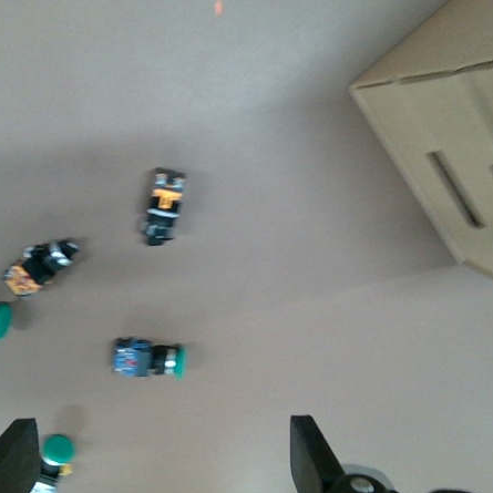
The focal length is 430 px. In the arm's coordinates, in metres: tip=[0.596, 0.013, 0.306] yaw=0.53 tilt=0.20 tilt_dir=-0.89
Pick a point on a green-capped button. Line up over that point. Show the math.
Green-capped button: pixel (58, 450)
Going straight down, the gripper lands at: (170, 239)
Gap right in the image ≈ -0.143 m
Gap up in the image ≈ -0.257 m
Image right, in the arm's axes = (cos(yaw), sin(yaw)) = (cos(0.53), sin(0.53)) = (0.863, 0.506)
Image up, in the arm's axes = (-sin(yaw), cos(yaw)) = (-0.506, 0.863)
Move = gap right × image right + gap up × image up = -0.143 × (0.863, 0.506) + (-0.257) × (-0.506, 0.863) = (0.007, -0.294) m
New position = tip + move = (0.596, 0.013) + (0.007, -0.294) = (0.603, -0.281) m
Distance to move = √(0.007² + (-0.294)²) = 0.294 m
Lined up already (within 0.02 m)? 0.294 ≥ 0.02, so no
